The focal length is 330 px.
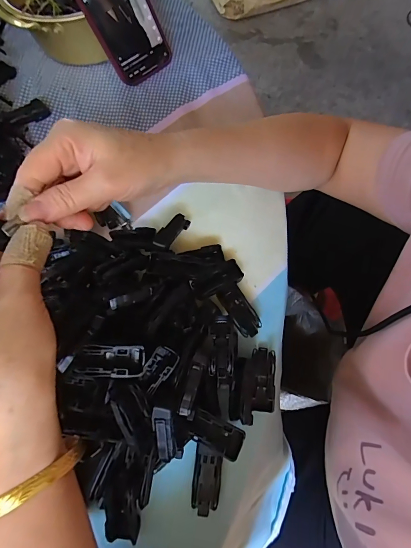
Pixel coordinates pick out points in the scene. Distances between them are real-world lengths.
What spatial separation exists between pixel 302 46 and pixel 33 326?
72.65 inches

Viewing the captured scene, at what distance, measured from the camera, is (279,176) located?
0.311m

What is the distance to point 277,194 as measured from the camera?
12.86 inches

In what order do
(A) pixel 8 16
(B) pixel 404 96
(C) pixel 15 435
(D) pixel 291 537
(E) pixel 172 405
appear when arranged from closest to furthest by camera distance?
1. (C) pixel 15 435
2. (E) pixel 172 405
3. (A) pixel 8 16
4. (D) pixel 291 537
5. (B) pixel 404 96

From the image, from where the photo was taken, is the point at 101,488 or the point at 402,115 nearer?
the point at 101,488

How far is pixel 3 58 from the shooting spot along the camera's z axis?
44.1cm

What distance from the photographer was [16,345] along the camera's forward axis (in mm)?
171

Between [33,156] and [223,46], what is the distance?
34.1cm

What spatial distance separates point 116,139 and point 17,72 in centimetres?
33.9

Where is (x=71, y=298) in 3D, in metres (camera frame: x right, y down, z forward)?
(-0.102, 0.016, 0.271)

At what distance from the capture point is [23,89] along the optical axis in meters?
0.418

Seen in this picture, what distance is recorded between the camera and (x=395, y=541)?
0.176 m

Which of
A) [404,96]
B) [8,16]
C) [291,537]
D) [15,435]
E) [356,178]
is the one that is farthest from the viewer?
[404,96]

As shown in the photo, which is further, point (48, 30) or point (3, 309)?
point (48, 30)

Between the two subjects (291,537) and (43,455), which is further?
(291,537)

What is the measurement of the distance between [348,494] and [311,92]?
5.138 feet

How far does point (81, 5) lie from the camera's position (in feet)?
1.106

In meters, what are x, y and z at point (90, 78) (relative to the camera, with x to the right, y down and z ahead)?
(-0.147, -0.259, 0.416)

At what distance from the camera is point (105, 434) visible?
242mm

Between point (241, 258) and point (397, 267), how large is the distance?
0.147 metres

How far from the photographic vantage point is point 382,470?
0.210 meters

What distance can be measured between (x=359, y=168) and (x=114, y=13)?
327mm

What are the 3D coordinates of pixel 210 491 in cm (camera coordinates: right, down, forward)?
(0.7, 15.3, 25.3)
